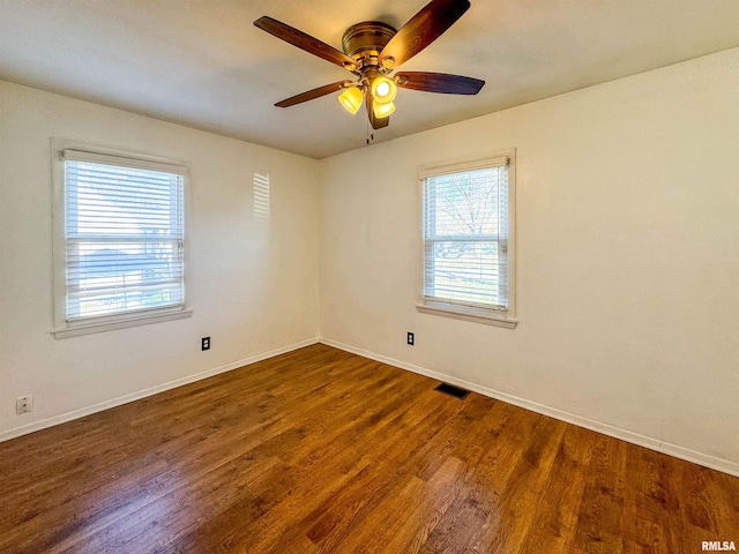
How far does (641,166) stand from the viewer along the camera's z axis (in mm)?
2086

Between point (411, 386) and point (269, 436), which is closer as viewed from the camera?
point (269, 436)

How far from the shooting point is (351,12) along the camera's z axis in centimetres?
152

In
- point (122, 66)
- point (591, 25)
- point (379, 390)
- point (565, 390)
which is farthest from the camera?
point (379, 390)

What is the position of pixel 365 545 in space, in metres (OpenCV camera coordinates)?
(-0.02, 1.17, 1.42)

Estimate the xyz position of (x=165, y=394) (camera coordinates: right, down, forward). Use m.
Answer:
(-1.79, 1.03, 2.87)

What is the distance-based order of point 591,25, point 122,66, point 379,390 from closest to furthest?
1. point 591,25
2. point 122,66
3. point 379,390

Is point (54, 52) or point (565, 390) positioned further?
point (565, 390)

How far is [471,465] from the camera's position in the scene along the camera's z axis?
1937 millimetres

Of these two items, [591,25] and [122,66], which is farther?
[122,66]

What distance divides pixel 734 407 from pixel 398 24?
281cm

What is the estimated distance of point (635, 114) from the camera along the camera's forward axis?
2.09 metres

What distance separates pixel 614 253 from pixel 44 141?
4010 mm

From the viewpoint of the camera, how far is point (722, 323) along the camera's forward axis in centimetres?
190

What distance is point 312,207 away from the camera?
4148 mm

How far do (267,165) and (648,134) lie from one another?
10.8 ft

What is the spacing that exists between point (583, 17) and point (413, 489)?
2519 mm

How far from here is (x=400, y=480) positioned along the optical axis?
1.81m

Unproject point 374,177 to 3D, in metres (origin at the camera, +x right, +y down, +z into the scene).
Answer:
(0.06, -1.09, 3.57)

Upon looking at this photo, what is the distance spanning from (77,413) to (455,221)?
340 cm

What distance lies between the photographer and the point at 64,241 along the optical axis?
7.84 feet

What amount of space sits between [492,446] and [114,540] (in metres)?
2.04

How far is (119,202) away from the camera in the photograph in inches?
104
